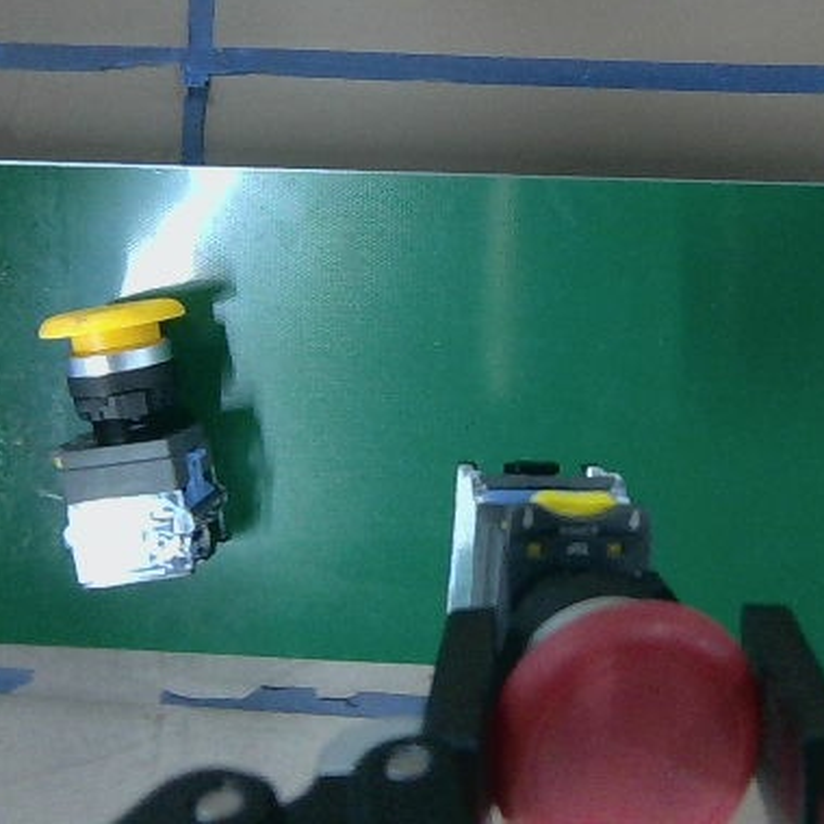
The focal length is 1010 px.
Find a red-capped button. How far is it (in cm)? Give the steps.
Location: (625, 718)
Edge pixels: (497, 711), (760, 711)
Size in the image = 760 − 497 = 263 px
Actual size ≈ 3.7 cm
Depth = focal length × actual size ÷ size in the image = 1010 × 3.7 ÷ 263 = 14.2 cm
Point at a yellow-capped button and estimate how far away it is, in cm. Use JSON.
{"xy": [113, 432], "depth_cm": 29.5}
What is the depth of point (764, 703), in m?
0.140
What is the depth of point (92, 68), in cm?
37.4
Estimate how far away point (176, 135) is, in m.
0.374
